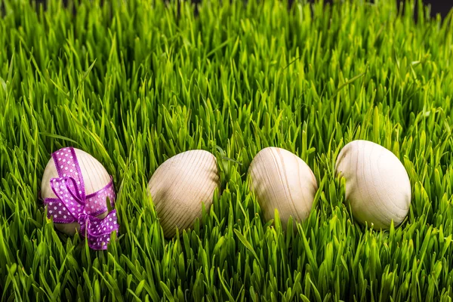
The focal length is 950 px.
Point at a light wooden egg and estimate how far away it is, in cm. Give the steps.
Pixel: (374, 183)
Edges: (352, 141), (395, 225)
Span in the image = √((395 − 352)² + (225 − 141)²) = 94 px
Actual span ≈ 6.2 cm
Distance = focal length × actual span ÷ span in the image = 950 × 6.2 ÷ 94 = 62.7 cm
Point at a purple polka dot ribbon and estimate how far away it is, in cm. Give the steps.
Pixel: (80, 201)
Edges: (52, 153), (106, 248)
Span in the image = √((106 − 52)² + (248 − 153)²) = 109 px
Actual span ≈ 7.1 cm
Distance = focal length × actual span ÷ span in the image = 950 × 7.1 ÷ 109 = 61.9 cm
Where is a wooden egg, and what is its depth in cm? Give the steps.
Pixel: (183, 189)
Edges: (164, 235), (204, 150)
Span in the image = √((204 − 164)² + (235 − 150)²) = 94 px
Actual span ≈ 6.1 cm
Distance = focal length × actual span ÷ span in the image = 950 × 6.1 ÷ 94 = 61.6 cm
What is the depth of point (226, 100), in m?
0.714
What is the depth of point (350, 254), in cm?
59.6
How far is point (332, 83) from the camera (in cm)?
74.8
